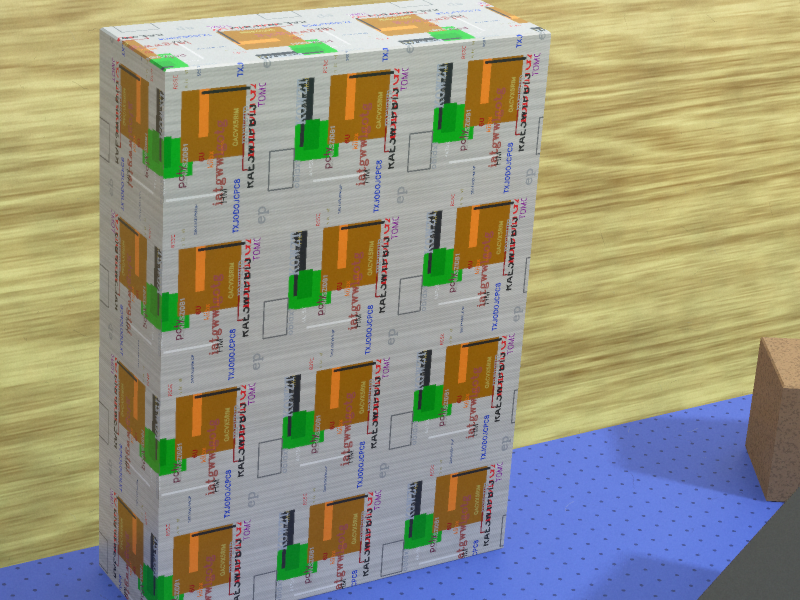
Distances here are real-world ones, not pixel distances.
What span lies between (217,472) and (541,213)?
587mm

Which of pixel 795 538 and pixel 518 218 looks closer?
pixel 795 538

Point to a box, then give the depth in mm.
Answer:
[311,293], 740 mm

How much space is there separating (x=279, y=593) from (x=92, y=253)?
1.301 feet

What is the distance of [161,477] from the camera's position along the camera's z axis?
73.5 cm

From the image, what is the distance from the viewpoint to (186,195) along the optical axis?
0.70m

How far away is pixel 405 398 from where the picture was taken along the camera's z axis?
2.566ft

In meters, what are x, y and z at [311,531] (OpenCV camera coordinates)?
(-0.035, 0.092, 0.782)

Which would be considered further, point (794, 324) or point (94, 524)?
point (794, 324)

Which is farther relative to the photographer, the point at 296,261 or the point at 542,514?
the point at 542,514

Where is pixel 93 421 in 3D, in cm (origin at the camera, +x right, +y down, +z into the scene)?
(-18.3, 7.3, 117.4)

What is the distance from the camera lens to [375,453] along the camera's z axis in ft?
2.57

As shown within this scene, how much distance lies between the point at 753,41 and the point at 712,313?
202 mm

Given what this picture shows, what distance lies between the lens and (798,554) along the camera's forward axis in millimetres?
719

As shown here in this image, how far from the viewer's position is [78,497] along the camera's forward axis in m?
1.19

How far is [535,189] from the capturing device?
77.7 centimetres

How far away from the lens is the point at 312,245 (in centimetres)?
73.2

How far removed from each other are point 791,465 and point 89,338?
0.45 metres
